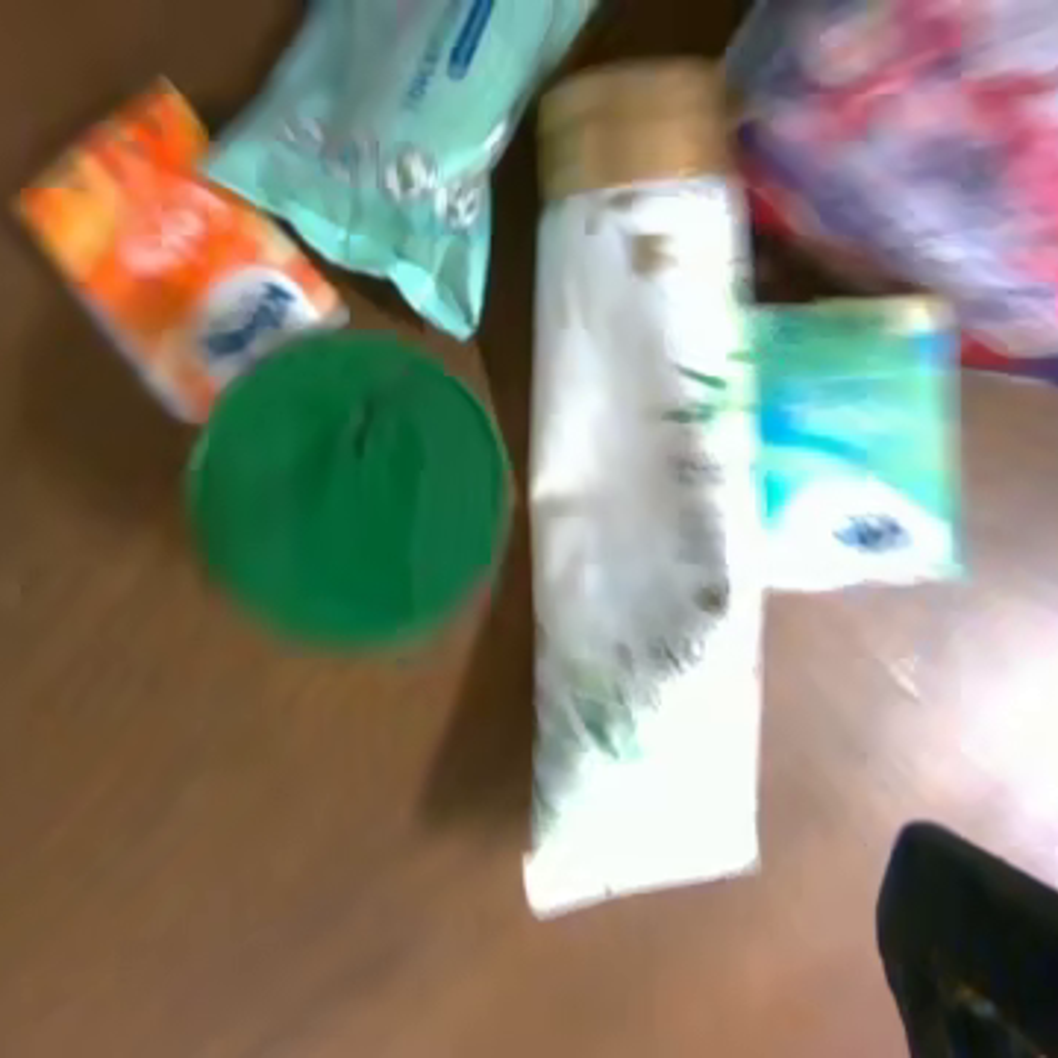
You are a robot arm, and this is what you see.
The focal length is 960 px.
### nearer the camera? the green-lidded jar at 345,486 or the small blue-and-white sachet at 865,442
The green-lidded jar

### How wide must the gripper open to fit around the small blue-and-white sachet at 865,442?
Around 56 millimeters

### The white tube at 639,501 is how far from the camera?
Around 261 millimeters

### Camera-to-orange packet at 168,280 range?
Around 263 millimeters

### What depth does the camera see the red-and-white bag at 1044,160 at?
Around 223 millimeters

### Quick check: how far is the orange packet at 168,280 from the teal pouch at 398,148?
Around 72 millimeters

